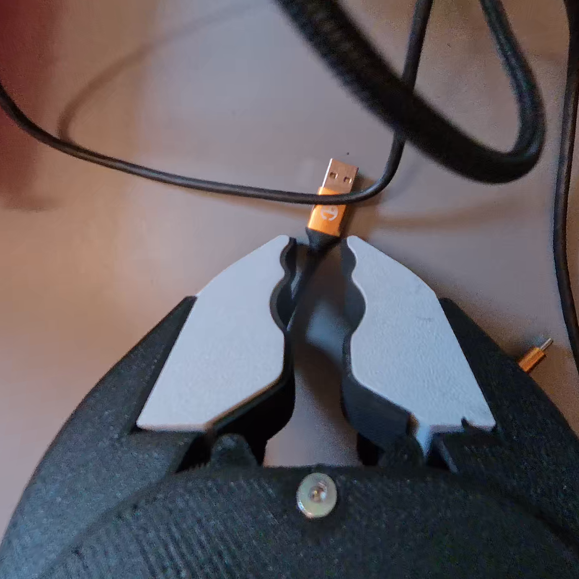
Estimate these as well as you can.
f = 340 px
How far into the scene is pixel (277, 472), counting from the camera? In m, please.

approximately 0.055 m

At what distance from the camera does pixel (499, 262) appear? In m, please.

approximately 0.140 m

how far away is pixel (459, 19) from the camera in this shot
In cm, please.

approximately 12.8 cm

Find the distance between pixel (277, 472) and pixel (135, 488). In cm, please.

approximately 2.3 cm

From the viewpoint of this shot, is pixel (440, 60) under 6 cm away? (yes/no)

no

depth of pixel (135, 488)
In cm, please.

approximately 5.9 cm

